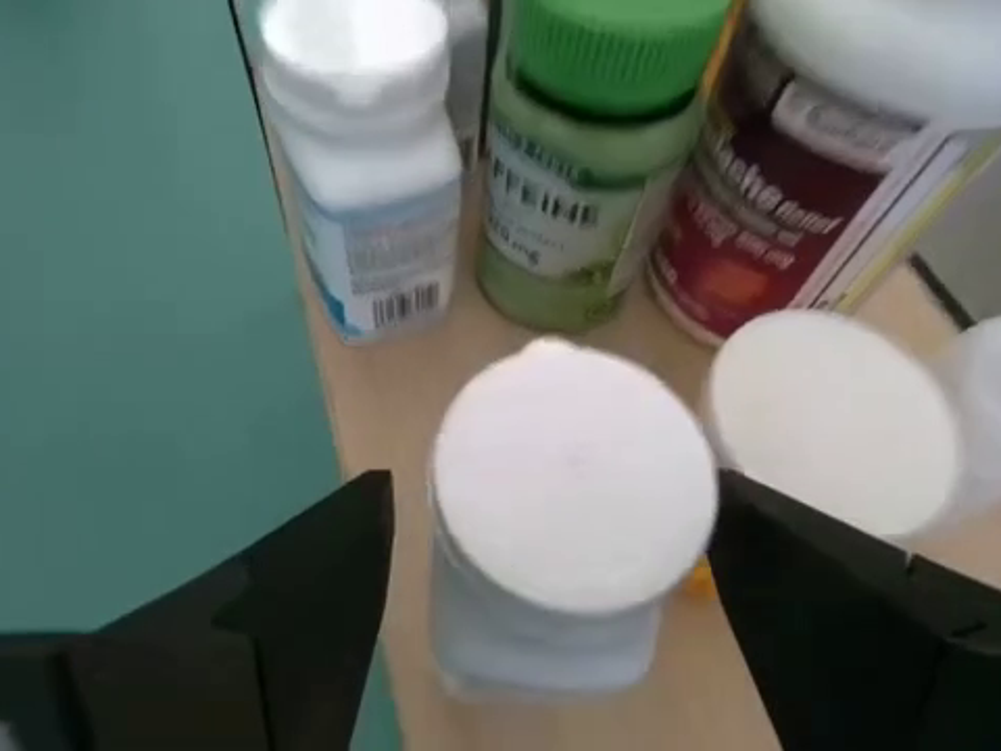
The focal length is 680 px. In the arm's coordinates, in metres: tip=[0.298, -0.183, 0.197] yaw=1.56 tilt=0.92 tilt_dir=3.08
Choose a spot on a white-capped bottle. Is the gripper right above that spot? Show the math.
White-capped bottle: pixel (574, 514)
Going straight down, the gripper lands at: (545, 494)
Error right in the image ≈ -0.001 m
Error up in the image ≈ -0.013 m
Image right, in the arm's axes = (cos(yaw), sin(yaw)) = (cos(1.56), sin(1.56)) = (0.011, 1.000)
Image up, in the arm's axes = (-sin(yaw), cos(yaw)) = (-1.000, 0.011)
Move = error right · image right + error up · image up = -0.001 · (0.011, 1.000) + (-0.013) · (-1.000, 0.011) = (0.013, -0.001) m
Goal = tip + move = (0.298, -0.183) + (0.013, -0.001) = (0.311, -0.184) m
Distance to move = √(0.013² + (-0.001)²) = 0.013 m
Lined up (within 0.02 m)? 0.013 < 0.02, so yes
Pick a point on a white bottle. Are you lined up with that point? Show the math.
White bottle: pixel (357, 157)
Going straight down, the gripper lands at: (545, 494)
Error right in the image ≈ -0.038 m
Error up in the image ≈ 0.075 m
Image right, in the arm's axes = (cos(yaw), sin(yaw)) = (cos(1.56), sin(1.56)) = (0.011, 1.000)
Image up, in the arm's axes = (-sin(yaw), cos(yaw)) = (-1.000, 0.011)
Move = error right · image right + error up · image up = -0.038 · (0.011, 1.000) + 0.075 · (-1.000, 0.011) = (-0.075, -0.037) m
Goal = tip + move = (0.298, -0.183) + (-0.075, -0.037) = (0.223, -0.220) m
Distance to move = √((-0.075)² + (-0.037)²) = 0.084 m
Lined up (within 0.02 m)? 0.084 ≥ 0.02, so no
